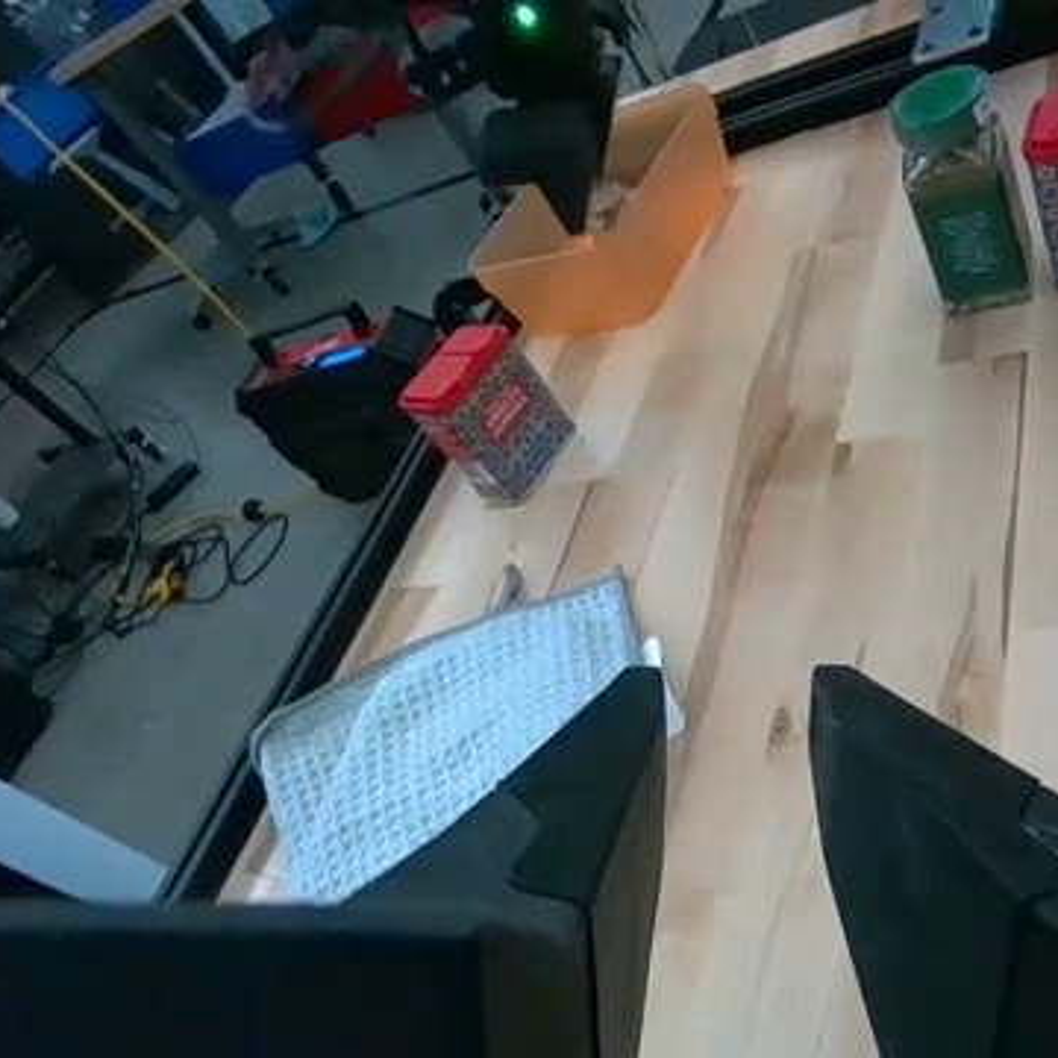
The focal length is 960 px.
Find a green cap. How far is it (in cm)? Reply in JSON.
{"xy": [941, 104], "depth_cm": 41.4}
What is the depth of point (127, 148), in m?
3.692
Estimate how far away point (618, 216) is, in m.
0.601
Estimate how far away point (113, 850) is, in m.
1.353
